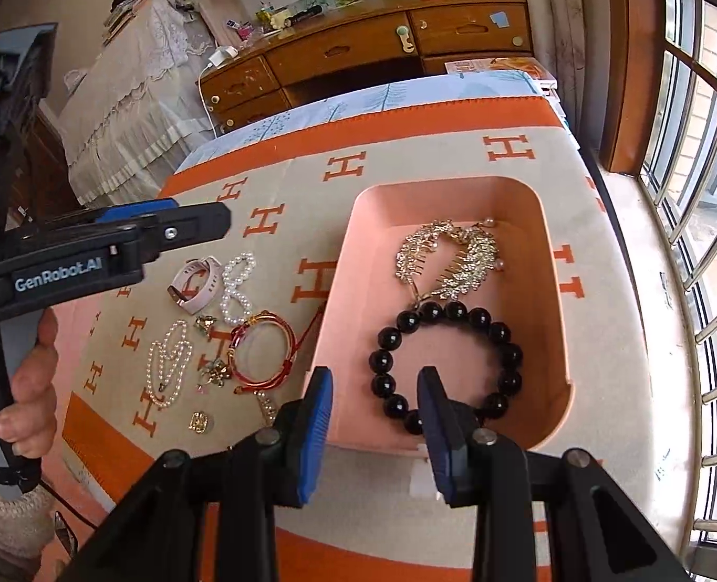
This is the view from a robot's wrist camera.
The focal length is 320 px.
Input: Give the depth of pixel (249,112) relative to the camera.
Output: About 42 inches.
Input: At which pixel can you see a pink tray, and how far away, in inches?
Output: (547,266), 6 inches
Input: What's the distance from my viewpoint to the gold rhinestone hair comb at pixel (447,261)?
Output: About 9 inches.
